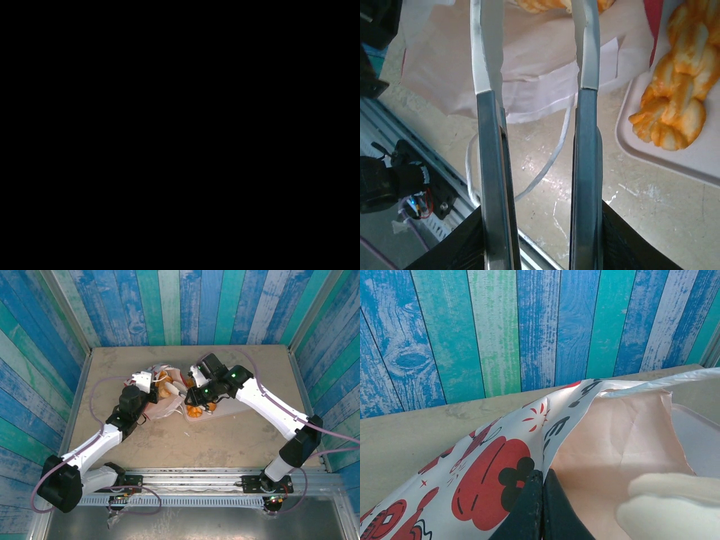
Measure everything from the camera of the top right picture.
Prompt: How far away does the knotted roll located at x=672, y=84 sit from the point where this was shot?
Response: Close to 23.8 cm.

Prompt: Depth reading at the pale tray located at x=697, y=164?
Response: Around 25.0 cm.

Prompt: Which sits further from the lens, the point at x=619, y=223 or the point at x=375, y=95?
Response: the point at x=375, y=95

Prompt: Distance between the knotted roll located at x=672, y=84 and the point at x=461, y=216 please
Response: Just about 40.5 cm.

Prompt: What's the difference between how far the point at x=683, y=12 is and how far the point at x=623, y=237 is from the camera?
Response: Around 17.7 cm, I think.

Prompt: Distance of the point at x=610, y=159 from the lens?
Response: Around 29.6 cm.

Prompt: hey which is further back, the point at x=366, y=163 or the point at x=461, y=216
Response: I'd go with the point at x=461, y=216.

